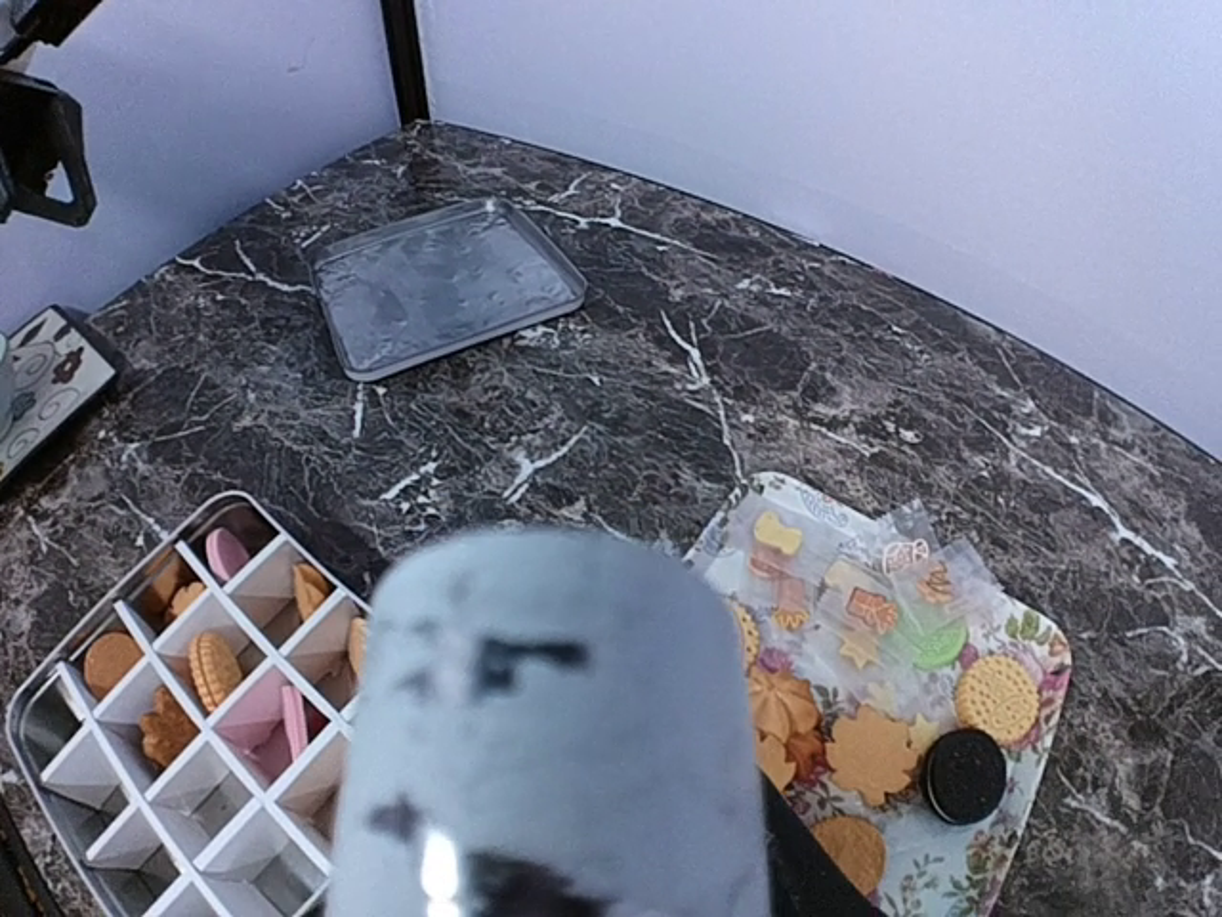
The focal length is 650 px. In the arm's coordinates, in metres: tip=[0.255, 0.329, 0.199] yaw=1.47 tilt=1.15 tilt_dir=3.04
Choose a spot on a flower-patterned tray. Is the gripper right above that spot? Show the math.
Flower-patterned tray: at (944, 870)
Going straight down, the gripper lands at: (589, 872)
Gap right in the picture ≈ 0.159 m
Gap up in the picture ≈ -0.016 m
Picture right, in the arm's axes = (cos(yaw), sin(yaw)) = (cos(1.47), sin(1.47)) = (0.101, 0.995)
Picture up, in the arm's axes = (-sin(yaw), cos(yaw)) = (-0.995, 0.101)
Move = gap right × picture right + gap up × picture up = 0.159 × (0.101, 0.995) + (-0.016) × (-0.995, 0.101) = (0.032, 0.157) m
Goal = tip + move = (0.255, 0.329) + (0.032, 0.157) = (0.287, 0.486) m
Length of the move = √(0.032² + 0.157²) = 0.160 m
Lined up (within 0.02 m)? 0.160 ≥ 0.02, so no
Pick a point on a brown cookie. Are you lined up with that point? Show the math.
Brown cookie: at (111, 654)
Going straight down, the gripper lands at: (589, 872)
Gap right in the picture ≈ -0.235 m
Gap up in the picture ≈ 0.067 m
Picture right, in the arm's axes = (cos(yaw), sin(yaw)) = (cos(1.47), sin(1.47)) = (0.101, 0.995)
Picture up, in the arm's axes = (-sin(yaw), cos(yaw)) = (-0.995, 0.101)
Move = gap right × picture right + gap up × picture up = -0.235 × (0.101, 0.995) + 0.067 × (-0.995, 0.101) = (-0.090, -0.227) m
Goal = tip + move = (0.255, 0.329) + (-0.090, -0.227) = (0.165, 0.102) m
Length of the move = √((-0.090)² + (-0.227)²) = 0.244 m
Lined up (within 0.02 m)? 0.244 ≥ 0.02, so no
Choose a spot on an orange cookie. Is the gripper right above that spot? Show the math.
Orange cookie: at (214, 663)
Going straight down, the gripper lands at: (589, 872)
Gap right in the picture ≈ -0.165 m
Gap up in the picture ≈ 0.068 m
Picture right, in the arm's axes = (cos(yaw), sin(yaw)) = (cos(1.47), sin(1.47)) = (0.101, 0.995)
Picture up, in the arm's axes = (-sin(yaw), cos(yaw)) = (-0.995, 0.101)
Move = gap right × picture right + gap up × picture up = -0.165 × (0.101, 0.995) + 0.068 × (-0.995, 0.101) = (-0.084, -0.157) m
Goal = tip + move = (0.255, 0.329) + (-0.084, -0.157) = (0.171, 0.172) m
Length of the move = √((-0.084)² + (-0.157)²) = 0.178 m
Lined up (within 0.02 m)? 0.178 ≥ 0.02, so no
